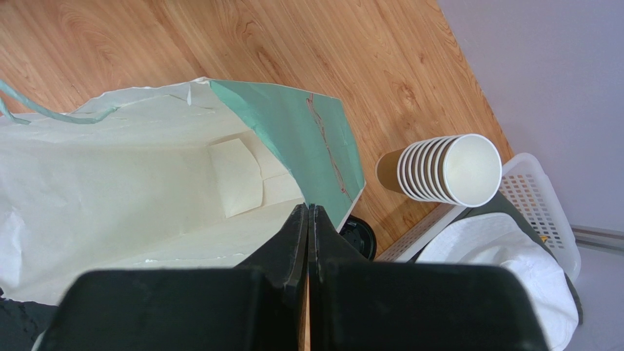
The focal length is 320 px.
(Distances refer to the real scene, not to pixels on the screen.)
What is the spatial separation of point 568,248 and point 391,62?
1.499ft

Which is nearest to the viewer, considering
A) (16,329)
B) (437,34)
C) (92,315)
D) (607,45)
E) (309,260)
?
(92,315)

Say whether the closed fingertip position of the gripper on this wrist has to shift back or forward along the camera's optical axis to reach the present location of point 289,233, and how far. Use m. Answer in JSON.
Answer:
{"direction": "back", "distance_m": 0.045}

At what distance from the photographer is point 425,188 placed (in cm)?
40.7

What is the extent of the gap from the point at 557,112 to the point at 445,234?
290mm

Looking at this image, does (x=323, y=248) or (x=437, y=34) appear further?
(x=437, y=34)

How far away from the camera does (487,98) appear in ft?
2.024

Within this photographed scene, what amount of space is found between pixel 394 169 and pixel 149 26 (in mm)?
404

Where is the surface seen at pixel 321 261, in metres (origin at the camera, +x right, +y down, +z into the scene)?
(0.003, 0.022, 0.080)

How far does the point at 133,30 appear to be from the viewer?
42.8 cm

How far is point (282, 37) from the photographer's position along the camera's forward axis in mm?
492

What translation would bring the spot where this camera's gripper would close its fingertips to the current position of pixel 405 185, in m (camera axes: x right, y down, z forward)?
(0.139, -0.001, 0.293)

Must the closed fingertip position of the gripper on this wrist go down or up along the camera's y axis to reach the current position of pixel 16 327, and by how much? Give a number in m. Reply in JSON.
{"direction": "down", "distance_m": 0.173}

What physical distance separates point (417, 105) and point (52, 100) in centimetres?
55.4

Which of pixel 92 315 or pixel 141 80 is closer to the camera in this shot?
pixel 92 315

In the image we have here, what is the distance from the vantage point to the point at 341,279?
34 mm

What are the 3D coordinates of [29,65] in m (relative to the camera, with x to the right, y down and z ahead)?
(-0.351, -0.138, 0.393)

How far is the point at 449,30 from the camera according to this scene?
58.8 centimetres

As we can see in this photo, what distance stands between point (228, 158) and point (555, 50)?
508mm

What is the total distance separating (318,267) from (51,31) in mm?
507

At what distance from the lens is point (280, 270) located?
74mm

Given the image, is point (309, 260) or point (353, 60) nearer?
point (309, 260)

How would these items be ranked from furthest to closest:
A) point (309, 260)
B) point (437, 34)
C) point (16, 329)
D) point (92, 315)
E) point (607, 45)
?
point (437, 34) → point (607, 45) → point (16, 329) → point (309, 260) → point (92, 315)

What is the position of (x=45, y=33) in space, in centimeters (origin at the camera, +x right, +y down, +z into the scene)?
(-33.5, -17.9, 39.7)

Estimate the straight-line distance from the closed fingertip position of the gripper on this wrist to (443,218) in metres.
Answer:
0.381

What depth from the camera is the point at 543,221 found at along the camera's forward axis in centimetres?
56.1

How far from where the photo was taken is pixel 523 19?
47.9 centimetres
